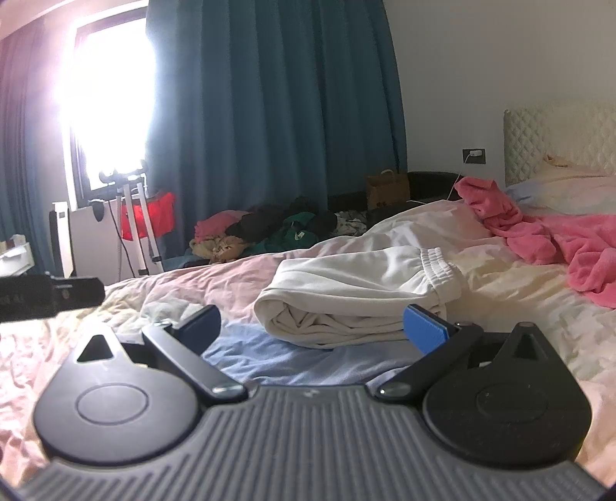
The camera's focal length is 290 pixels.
When you look at this photo, can you tell me which of the two, the crumpled pink garment seen at (550,238) or the pastel bedspread seen at (270,354), is positioned farther away from the camera that took it?
The crumpled pink garment.
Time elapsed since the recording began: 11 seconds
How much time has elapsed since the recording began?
Eleven seconds have elapsed since the recording began.
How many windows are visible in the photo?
There is one window visible.
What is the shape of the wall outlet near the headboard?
The wall outlet is rectangular.
distance camera the spot at pixel (241,154)
Give it in centimetres.
About 168 centimetres from the camera.
The folded white garment seen at (358,293) vs the spot at pixel (124,130): is the first one farther from the camera?
No.
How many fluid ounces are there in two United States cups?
There are 16 United States fluid ounces in two United States cups.
Please report the distance between the lens and the spot at pixel (344,8). Give it in centimetres.
Approximately 161 centimetres.
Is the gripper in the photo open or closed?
It is open.
